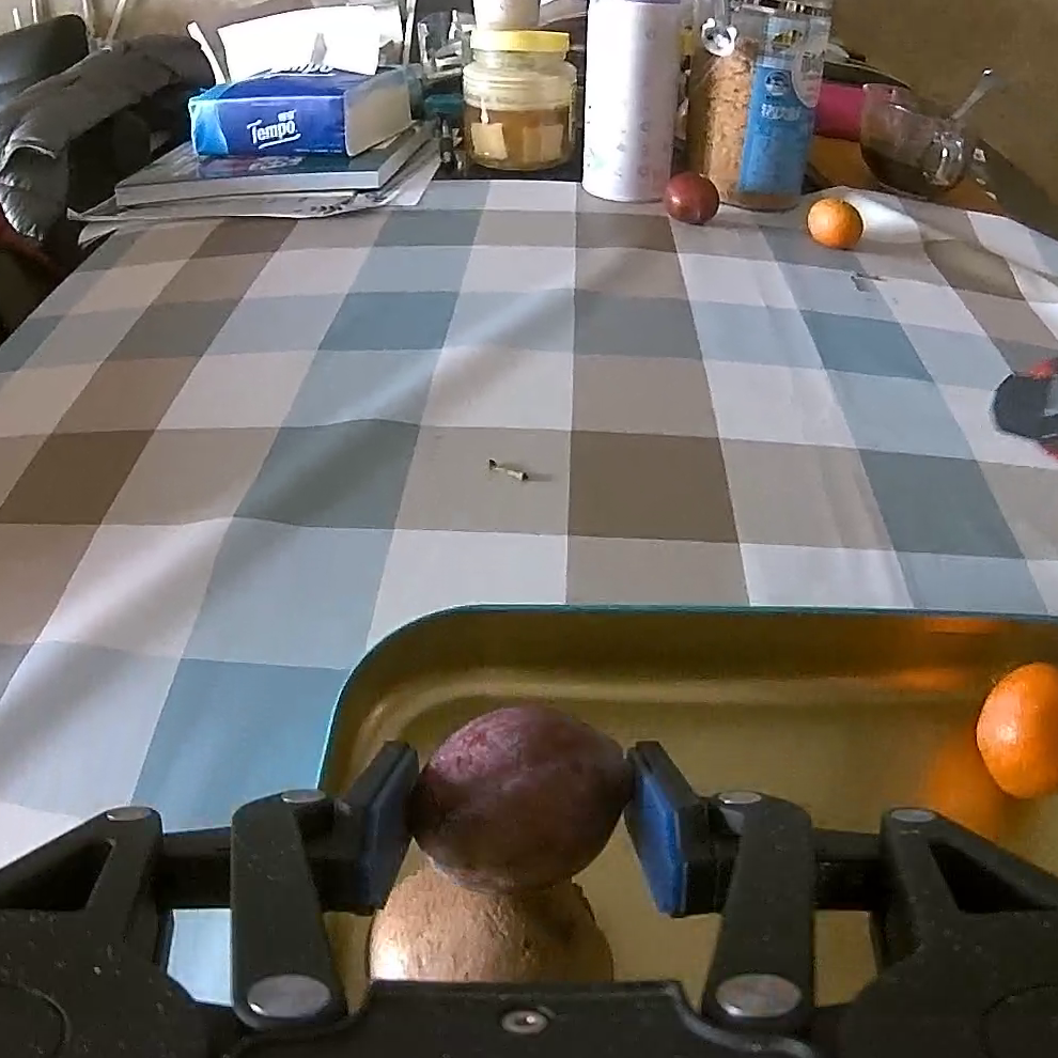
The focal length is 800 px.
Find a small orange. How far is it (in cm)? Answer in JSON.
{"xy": [1040, 715], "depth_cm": 19.5}
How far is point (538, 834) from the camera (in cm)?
12.5
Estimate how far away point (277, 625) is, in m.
0.260
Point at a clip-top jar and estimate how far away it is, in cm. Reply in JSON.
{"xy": [755, 82], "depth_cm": 44.5}
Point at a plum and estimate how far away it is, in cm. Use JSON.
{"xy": [517, 802], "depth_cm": 12.5}
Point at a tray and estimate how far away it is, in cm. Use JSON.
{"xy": [820, 710], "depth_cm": 23.2}
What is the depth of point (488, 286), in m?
0.424
